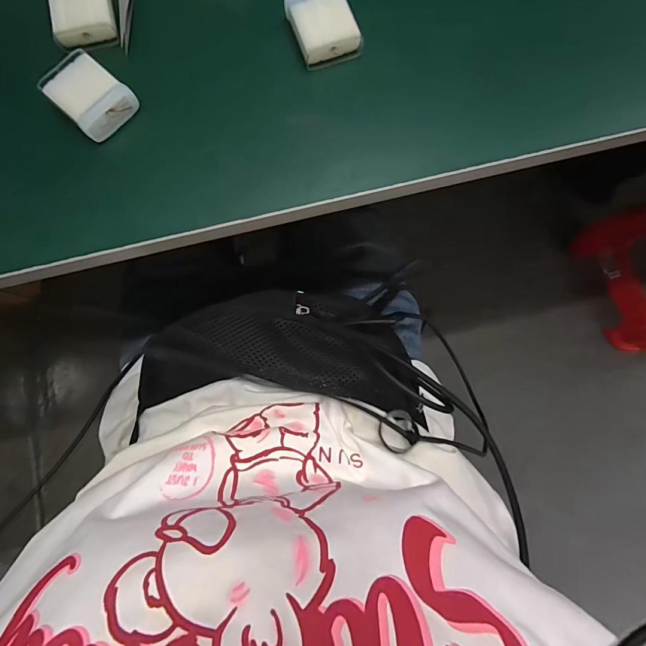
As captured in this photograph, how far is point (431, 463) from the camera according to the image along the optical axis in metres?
0.319

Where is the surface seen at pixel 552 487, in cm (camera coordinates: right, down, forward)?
(58.9, 41.6, 103.4)

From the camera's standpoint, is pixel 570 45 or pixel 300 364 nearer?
pixel 300 364

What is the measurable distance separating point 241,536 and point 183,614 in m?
0.035

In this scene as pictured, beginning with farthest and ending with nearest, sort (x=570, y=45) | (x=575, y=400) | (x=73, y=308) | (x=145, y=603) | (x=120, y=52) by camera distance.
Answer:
(x=575, y=400) → (x=73, y=308) → (x=570, y=45) → (x=120, y=52) → (x=145, y=603)

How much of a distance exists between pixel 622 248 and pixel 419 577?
3.281 ft

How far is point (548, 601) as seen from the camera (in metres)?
0.197

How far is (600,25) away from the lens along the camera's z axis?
2.010 feet

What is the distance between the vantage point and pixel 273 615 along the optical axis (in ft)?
0.524

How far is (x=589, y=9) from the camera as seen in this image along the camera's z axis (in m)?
0.619

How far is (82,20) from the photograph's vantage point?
0.233 meters

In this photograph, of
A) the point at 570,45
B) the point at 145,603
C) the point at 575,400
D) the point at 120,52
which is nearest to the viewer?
the point at 145,603

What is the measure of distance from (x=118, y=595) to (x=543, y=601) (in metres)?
0.195

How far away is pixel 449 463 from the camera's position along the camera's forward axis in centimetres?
32.0

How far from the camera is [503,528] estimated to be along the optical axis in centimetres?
31.0

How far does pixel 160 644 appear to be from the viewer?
6.07 inches

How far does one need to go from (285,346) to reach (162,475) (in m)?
0.132

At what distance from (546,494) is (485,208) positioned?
767 mm

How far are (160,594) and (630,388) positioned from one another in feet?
3.857

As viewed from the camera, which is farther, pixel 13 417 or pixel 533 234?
pixel 13 417

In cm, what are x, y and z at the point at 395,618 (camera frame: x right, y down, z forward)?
(2.8, 11.6, 16.2)

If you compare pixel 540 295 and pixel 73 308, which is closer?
pixel 73 308

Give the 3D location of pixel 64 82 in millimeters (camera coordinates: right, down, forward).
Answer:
(-173, -162, 224)
